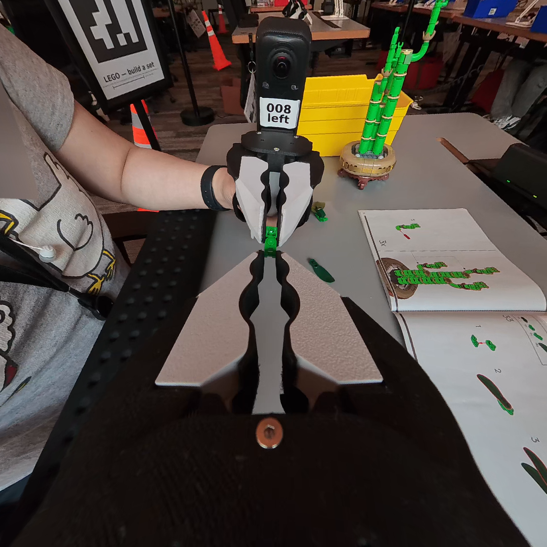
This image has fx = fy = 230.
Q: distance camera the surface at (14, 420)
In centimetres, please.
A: 23.0cm
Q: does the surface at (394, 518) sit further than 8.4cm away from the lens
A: no
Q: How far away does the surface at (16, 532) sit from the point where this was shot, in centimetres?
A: 15.9cm
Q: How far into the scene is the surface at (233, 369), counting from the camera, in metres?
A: 0.068m
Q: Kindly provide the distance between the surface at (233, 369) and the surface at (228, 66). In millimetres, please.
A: 5504mm
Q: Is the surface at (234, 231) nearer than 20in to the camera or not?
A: yes
